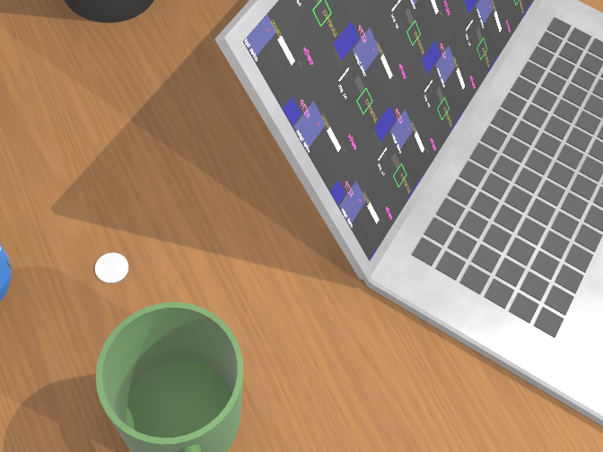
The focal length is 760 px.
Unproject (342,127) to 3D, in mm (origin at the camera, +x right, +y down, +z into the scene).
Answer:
(25, -60, 465)

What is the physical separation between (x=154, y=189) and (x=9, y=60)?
6.18 inches

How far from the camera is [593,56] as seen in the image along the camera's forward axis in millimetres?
618

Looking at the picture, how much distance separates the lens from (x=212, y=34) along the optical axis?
609 mm

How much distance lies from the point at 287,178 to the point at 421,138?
10.1cm

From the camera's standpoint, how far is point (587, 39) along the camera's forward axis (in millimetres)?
625

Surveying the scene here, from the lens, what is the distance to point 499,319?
20.03 inches

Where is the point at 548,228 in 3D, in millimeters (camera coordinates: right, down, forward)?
(179, 2, 543)

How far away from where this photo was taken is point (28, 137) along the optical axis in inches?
21.78

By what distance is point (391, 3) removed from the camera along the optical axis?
482 mm

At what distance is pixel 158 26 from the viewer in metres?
0.608

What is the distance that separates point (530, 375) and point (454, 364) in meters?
0.050

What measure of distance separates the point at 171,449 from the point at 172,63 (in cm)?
32.0

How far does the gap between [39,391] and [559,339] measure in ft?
1.106

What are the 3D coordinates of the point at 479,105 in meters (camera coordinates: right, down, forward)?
(0.139, -0.094, 0.587)

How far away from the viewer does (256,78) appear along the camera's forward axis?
405mm

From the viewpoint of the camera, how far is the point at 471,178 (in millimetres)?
555
